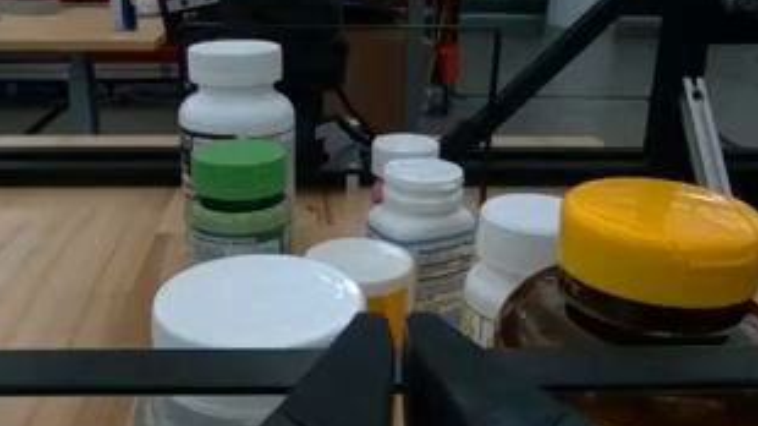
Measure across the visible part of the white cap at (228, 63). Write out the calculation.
Physical size ≈ 5.0 cm
Edge pixels: (189, 63), (282, 63)
Size in the image = 282 - 189 = 93 px
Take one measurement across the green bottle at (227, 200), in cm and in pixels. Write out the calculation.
Physical size ≈ 4.2 cm
Edge pixels: (192, 204), (284, 194)
Size in the image = sqrt((284 - 192)^2 + (204 - 194)^2) = 93 px
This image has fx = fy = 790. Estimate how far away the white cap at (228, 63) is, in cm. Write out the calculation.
Distance from the camera = focal length * physical size / size in the image = 790 * 5.0 / 93 = 42.5 cm
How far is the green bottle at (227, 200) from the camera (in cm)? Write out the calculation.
Distance from the camera = focal length * physical size / size in the image = 790 * 4.2 / 93 = 35.7 cm
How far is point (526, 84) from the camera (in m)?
0.749
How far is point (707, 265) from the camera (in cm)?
16.7
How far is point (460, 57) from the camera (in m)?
5.326
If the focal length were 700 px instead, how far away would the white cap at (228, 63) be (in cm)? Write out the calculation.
Distance from the camera = focal length * physical size / size in the image = 700 * 5.0 / 93 = 37.6 cm
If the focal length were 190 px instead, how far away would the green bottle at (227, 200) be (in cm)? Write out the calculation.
Distance from the camera = focal length * physical size / size in the image = 190 * 4.2 / 93 = 8.6 cm
